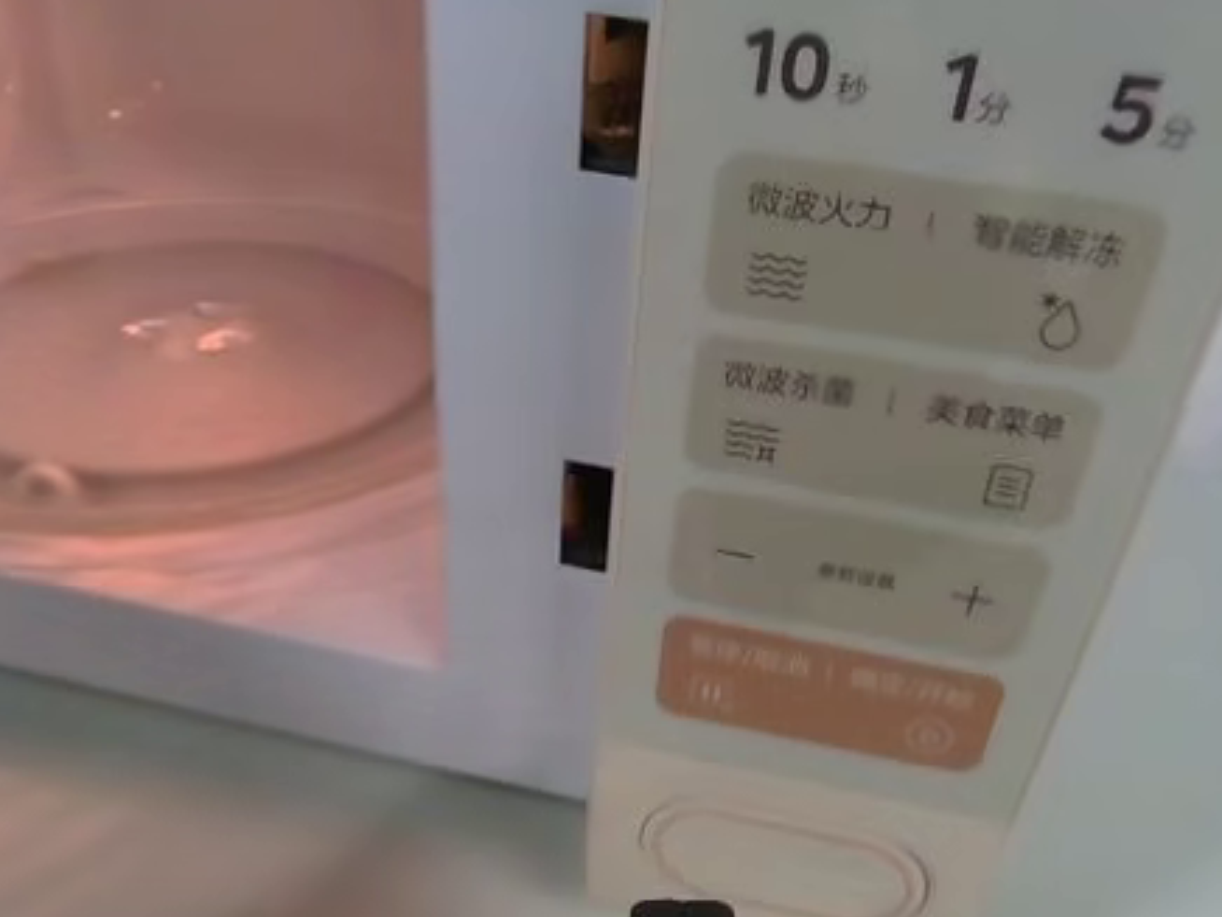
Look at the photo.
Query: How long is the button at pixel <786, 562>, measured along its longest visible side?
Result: 59mm
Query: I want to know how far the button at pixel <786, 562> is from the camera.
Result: 181mm
